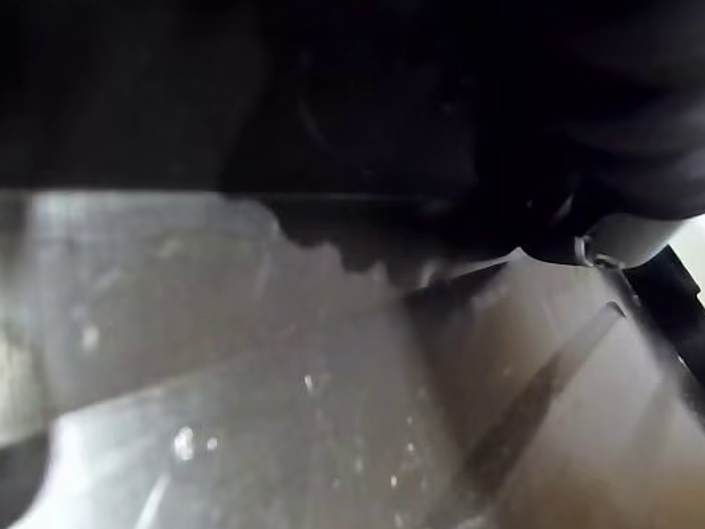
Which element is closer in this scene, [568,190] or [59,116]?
[59,116]

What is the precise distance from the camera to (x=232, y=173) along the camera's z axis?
0.342ft

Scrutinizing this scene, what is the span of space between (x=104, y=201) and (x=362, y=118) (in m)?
0.061

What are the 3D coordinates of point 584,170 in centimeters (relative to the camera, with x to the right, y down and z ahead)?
(6.1, -2.5, 10.8)

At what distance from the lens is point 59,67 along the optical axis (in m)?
0.074

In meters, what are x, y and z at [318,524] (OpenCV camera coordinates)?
(-0.008, 0.058, 0.089)

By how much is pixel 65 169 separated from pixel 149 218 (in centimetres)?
1.6

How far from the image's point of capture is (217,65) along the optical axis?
3.42 inches

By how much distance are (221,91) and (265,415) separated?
68mm

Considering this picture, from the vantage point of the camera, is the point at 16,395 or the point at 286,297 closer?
the point at 16,395

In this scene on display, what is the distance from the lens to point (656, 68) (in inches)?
3.19

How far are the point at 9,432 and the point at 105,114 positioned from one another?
0.056m

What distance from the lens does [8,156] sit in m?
0.076

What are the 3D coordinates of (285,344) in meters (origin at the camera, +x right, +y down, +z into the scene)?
(-0.016, 0.019, 0.098)

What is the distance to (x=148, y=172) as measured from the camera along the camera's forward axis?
0.303ft

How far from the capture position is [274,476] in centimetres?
8.5

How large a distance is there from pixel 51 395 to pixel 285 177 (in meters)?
0.068

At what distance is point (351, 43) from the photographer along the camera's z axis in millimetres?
95

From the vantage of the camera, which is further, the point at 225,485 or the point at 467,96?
the point at 467,96

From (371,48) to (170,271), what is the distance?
6.6cm

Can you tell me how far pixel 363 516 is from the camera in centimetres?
9.3
